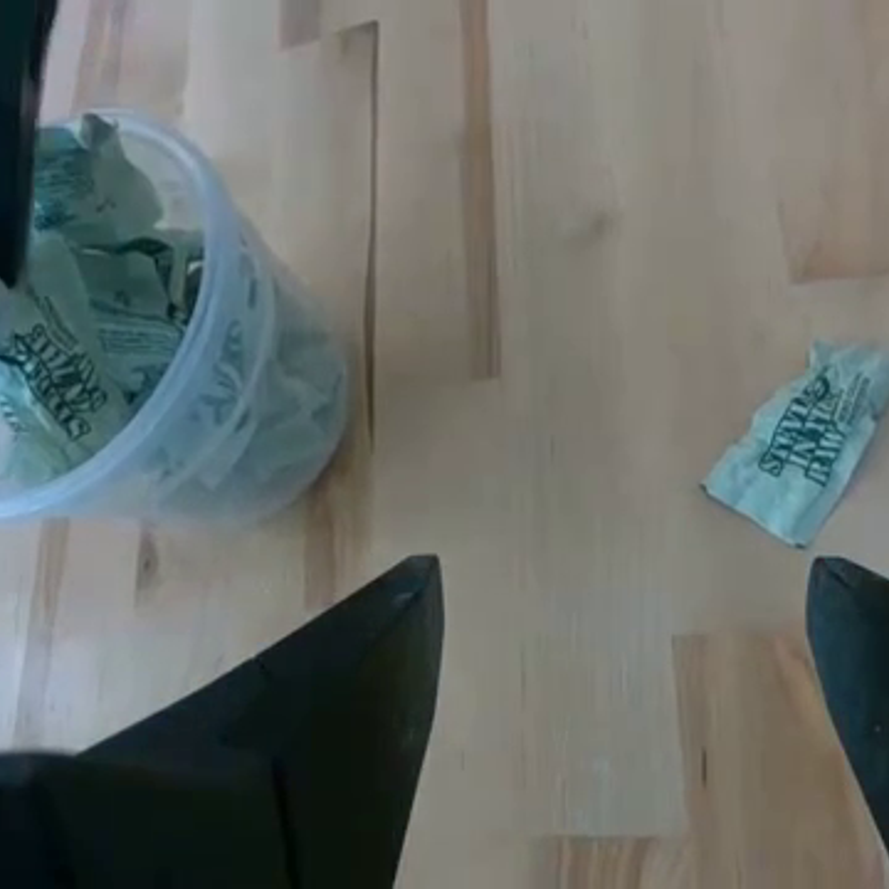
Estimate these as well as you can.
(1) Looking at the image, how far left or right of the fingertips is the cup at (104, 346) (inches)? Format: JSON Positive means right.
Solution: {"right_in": -4.7}
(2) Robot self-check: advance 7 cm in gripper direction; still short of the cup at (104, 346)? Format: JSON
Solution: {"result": true}
